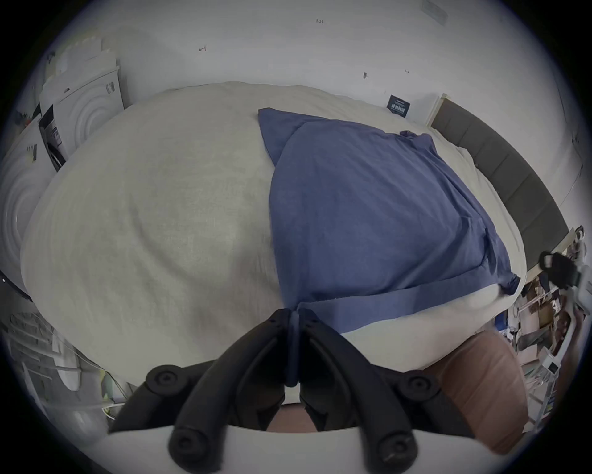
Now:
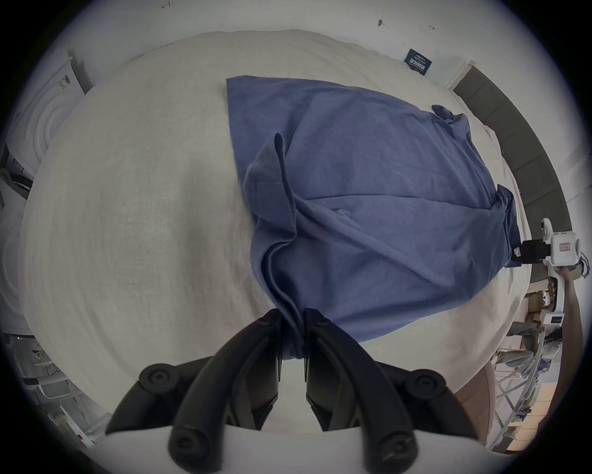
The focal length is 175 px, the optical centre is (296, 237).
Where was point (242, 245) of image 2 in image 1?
[270, 174]
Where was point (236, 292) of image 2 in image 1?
[264, 192]
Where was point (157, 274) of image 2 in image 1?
[211, 183]
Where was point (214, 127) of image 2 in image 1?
[253, 132]
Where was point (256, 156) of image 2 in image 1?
[278, 145]
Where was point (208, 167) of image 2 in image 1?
[251, 146]
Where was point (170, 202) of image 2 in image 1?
[227, 156]
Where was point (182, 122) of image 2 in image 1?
[232, 128]
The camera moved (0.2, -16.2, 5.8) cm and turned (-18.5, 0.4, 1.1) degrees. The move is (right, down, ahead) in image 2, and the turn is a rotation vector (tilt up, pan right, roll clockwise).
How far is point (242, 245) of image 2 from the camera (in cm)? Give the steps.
Same point in image 1: (270, 174)
Lens distortion: small
Corrected for the turn = (270, 174) rotated by (18.5, -0.4, -1.1) degrees = (261, 99)
Disparity in y = 99 − 245 = -146 px
Pixels from centre = 99 − 237 = -138 px
Depth = (focal length × move down − pixels from centre × move ahead) / disparity = (175 × (-16.2) − (-138) × 5.8) / (-146) = (-2835 − (-800.4)) / (-146) = -2034.6 / (-146) = 13.9 cm
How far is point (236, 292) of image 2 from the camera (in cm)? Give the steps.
Same point in image 1: (264, 192)
Lens distortion: small
Corrected for the turn = (264, 192) rotated by (18.5, -0.4, -1.1) degrees = (256, 124)
Disparity in y = 124 − 292 = -168 px
Pixels from centre = 124 − 237 = -113 px
Depth = (focal length × move down − pixels from centre × move ahead) / disparity = (175 × (-16.2) − (-113) × 5.8) / (-168) = (-2835 − (-655.4)) / (-168) = -2179.6 / (-168) = 13.0 cm
